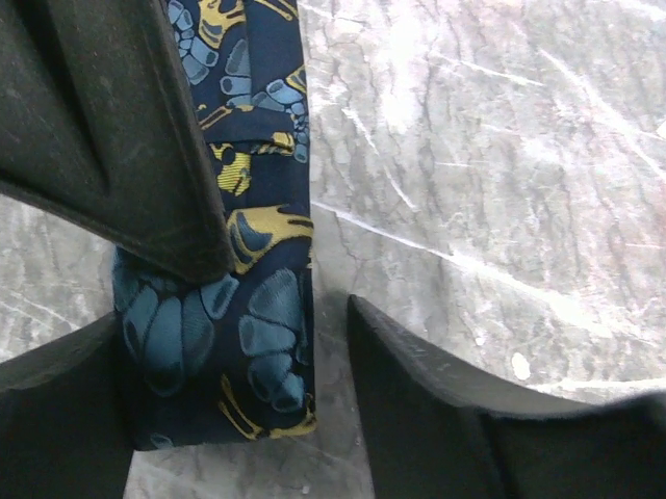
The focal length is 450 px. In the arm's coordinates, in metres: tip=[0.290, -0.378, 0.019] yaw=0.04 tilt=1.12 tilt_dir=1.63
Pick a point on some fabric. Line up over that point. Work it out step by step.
Fabric: pixel (218, 342)
Spot straight below the gripper: (252, 304)
Gap right in the picture ≈ -0.006 m
Gap up in the picture ≈ -0.014 m
Picture right, in the arm's axes = (cos(yaw), sin(yaw)) = (cos(0.04), sin(0.04)) = (0.999, 0.040)
Picture up, in the arm's axes = (-sin(yaw), cos(yaw)) = (-0.040, 0.999)
Move = gap right · picture right + gap up · picture up = -0.006 · (0.999, 0.040) + (-0.014) · (-0.040, 0.999) = (-0.005, -0.014) m
Goal = tip + move = (0.290, -0.378) + (-0.005, -0.014) = (0.285, -0.392) m
Distance to move = √((-0.005)² + (-0.014)²) = 0.015 m
Lined up before the move (within 0.02 m)? 0.015 < 0.02, so yes
